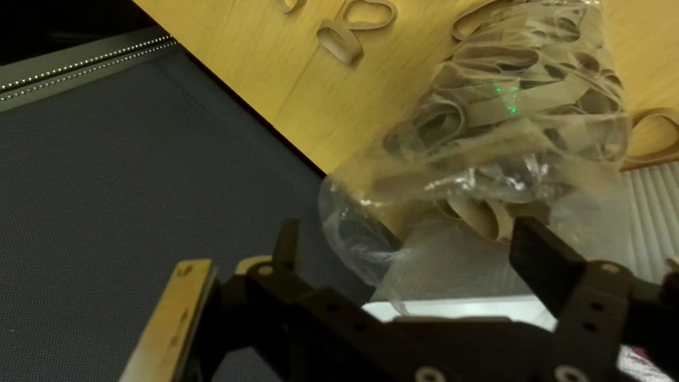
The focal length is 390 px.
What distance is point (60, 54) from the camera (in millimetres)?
449

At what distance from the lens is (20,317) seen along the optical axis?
32.3cm

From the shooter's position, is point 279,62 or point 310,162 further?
point 310,162

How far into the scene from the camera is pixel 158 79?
1.682 ft

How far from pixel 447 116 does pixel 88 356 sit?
0.35 m

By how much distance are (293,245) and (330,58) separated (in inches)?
12.69

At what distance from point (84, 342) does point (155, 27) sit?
1.341 feet

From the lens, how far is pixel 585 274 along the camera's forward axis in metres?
0.11

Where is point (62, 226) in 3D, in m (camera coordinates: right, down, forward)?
(-0.263, 0.034, 0.371)

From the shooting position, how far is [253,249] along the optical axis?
1.530 ft

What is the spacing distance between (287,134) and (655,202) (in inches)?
14.77

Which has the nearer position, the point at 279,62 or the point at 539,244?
the point at 539,244

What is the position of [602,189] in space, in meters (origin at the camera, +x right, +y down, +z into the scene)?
(0.146, -0.001, 0.216)

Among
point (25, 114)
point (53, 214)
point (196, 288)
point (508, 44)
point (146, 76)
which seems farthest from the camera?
point (146, 76)

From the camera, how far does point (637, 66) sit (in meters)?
0.29

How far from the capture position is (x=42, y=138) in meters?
0.40

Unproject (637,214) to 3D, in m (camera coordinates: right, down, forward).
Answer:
(0.215, 0.017, 0.280)

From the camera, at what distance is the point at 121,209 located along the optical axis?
1.342 feet

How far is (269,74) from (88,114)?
20.7 centimetres

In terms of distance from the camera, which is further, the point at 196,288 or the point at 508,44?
the point at 508,44

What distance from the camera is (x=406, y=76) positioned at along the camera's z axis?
1.260 feet

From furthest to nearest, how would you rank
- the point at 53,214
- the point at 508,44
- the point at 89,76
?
the point at 89,76 > the point at 53,214 > the point at 508,44

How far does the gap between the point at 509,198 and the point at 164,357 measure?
188 mm
